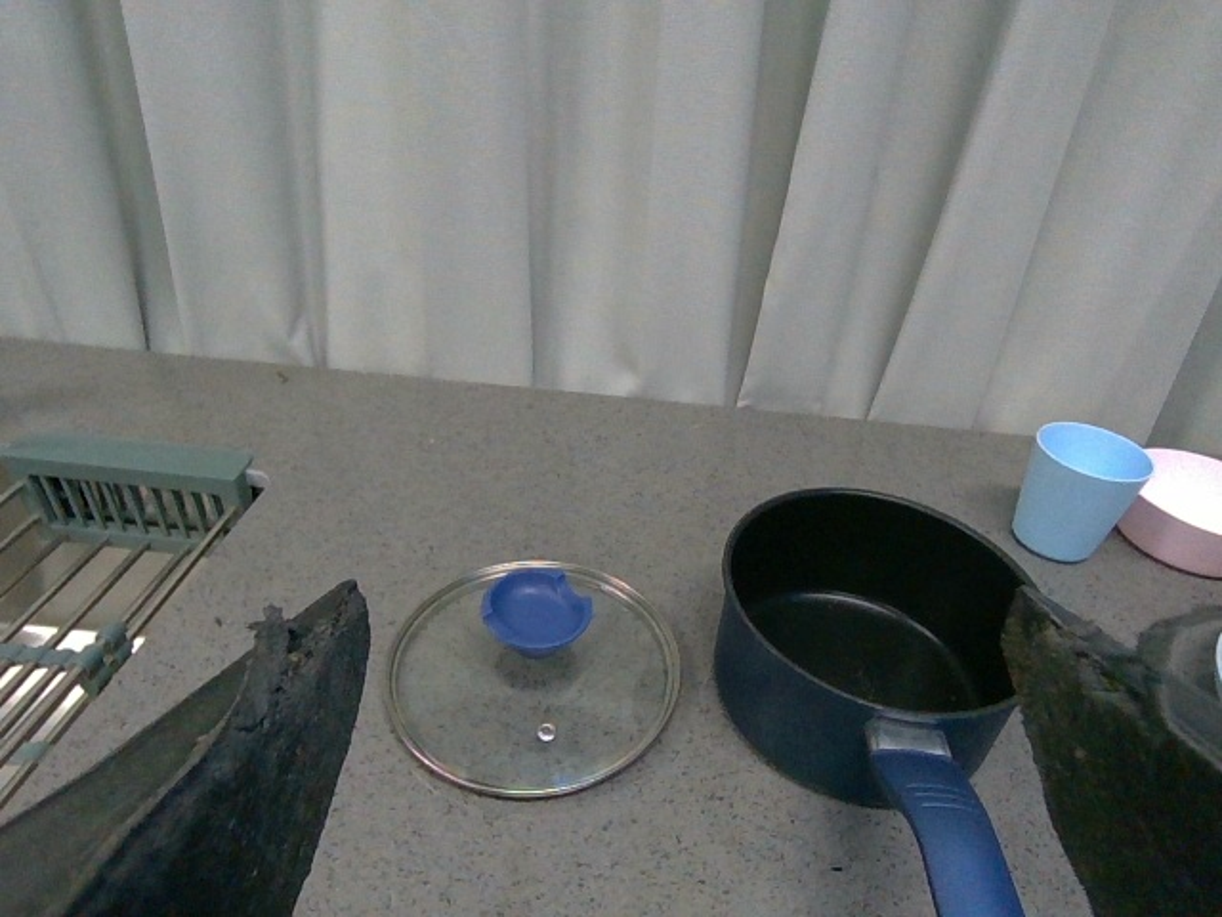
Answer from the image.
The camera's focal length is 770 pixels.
Prompt: Measured side to side, is the lid at column 510, row 715 larger than 8 cm?
1: No
2: Yes
Response: 2

Prompt: what depth is the pot at
1: 45.9 cm
2: 18.4 cm
3: 72.6 cm
4: 29.1 cm
Response: 1

